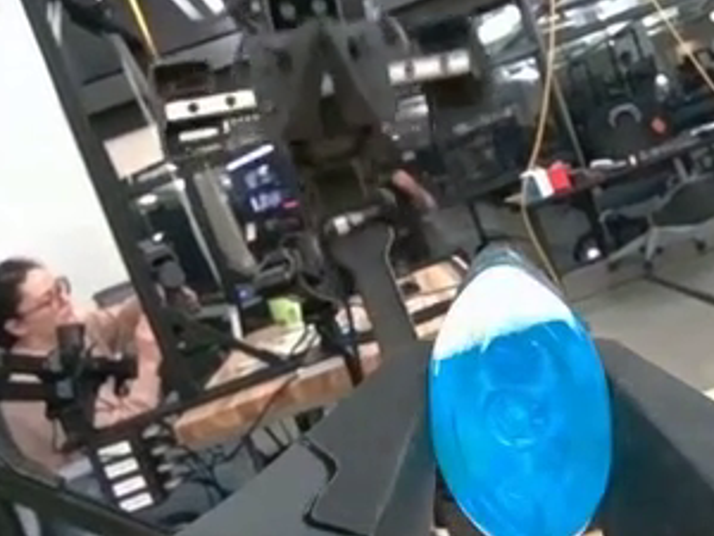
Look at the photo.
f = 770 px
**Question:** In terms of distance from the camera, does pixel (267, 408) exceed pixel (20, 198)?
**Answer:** no

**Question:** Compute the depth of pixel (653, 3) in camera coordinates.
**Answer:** It's about 4.48 meters away.

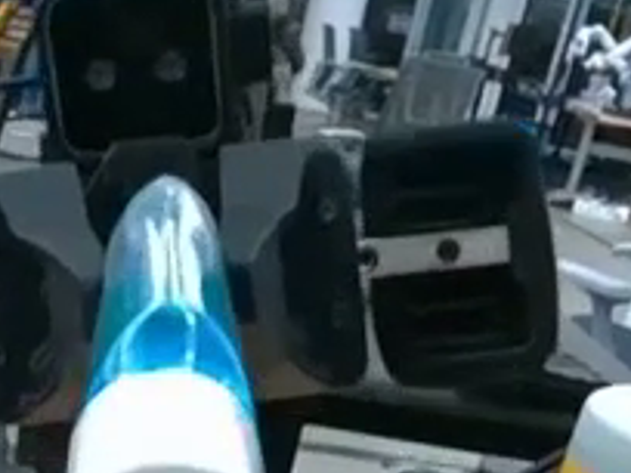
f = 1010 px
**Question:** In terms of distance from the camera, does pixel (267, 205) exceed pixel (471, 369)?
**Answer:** no

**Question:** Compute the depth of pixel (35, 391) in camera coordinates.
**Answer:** It's about 0.21 meters away.

